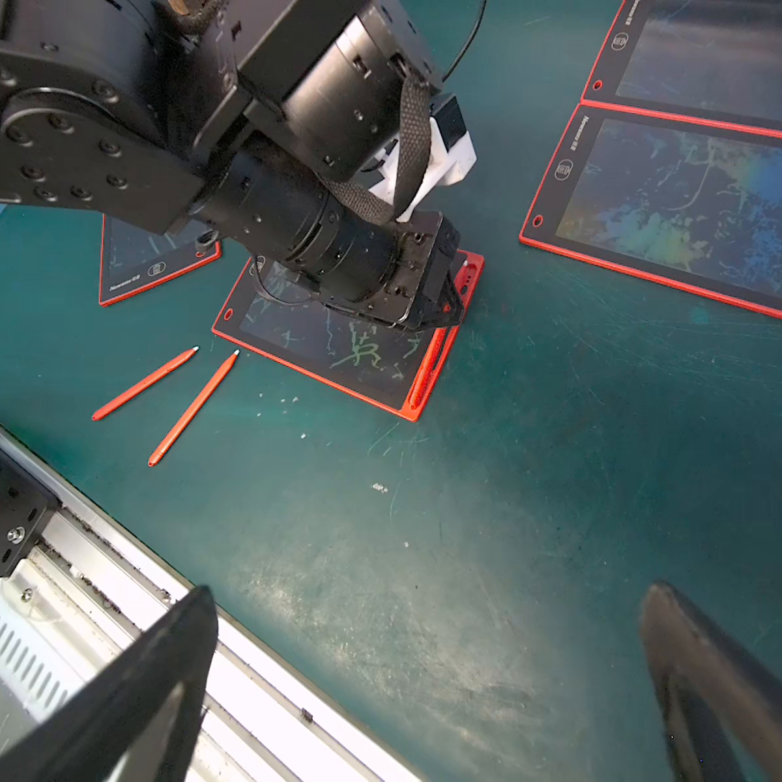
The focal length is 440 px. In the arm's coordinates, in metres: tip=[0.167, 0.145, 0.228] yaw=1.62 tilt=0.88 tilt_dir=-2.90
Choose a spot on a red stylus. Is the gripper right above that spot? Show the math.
Red stylus: pixel (194, 408)
Going straight down, the gripper lands at: (502, 584)
Error right in the image ~ -0.264 m
Error up in the image ~ 0.130 m
Image right, in the arm's axes = (cos(yaw), sin(yaw)) = (cos(1.62), sin(1.62)) = (-0.049, 0.999)
Image up, in the arm's axes = (-sin(yaw), cos(yaw)) = (-0.999, -0.049)
Move = error right * image right + error up * image up = -0.264 * (-0.049, 0.999) + 0.130 * (-0.999, -0.049) = (-0.117, -0.270) m
Target = tip + move = (0.167, 0.145) + (-0.117, -0.270) = (0.050, -0.125) m
Length of the move = sqrt((-0.117)**2 + (-0.270)**2) = 0.294 m
Lined up (within 0.02 m)? 0.294 >= 0.02, so no
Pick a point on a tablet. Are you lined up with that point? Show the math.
Tablet: pixel (368, 360)
Going straight down, the gripper lands at: (502, 584)
Error right in the image ~ -0.101 m
Error up in the image ~ 0.160 m
Image right, in the arm's axes = (cos(yaw), sin(yaw)) = (cos(1.62), sin(1.62)) = (-0.049, 0.999)
Image up, in the arm's axes = (-sin(yaw), cos(yaw)) = (-0.999, -0.049)
Move = error right * image right + error up * image up = -0.101 * (-0.049, 0.999) + 0.160 * (-0.999, -0.049) = (-0.155, -0.109) m
Target = tip + move = (0.167, 0.145) + (-0.155, -0.109) = (0.012, 0.036) m
Length of the move = sqrt((-0.155)**2 + (-0.109)**2) = 0.189 m
Lined up (within 0.02 m)? 0.189 >= 0.02, so no
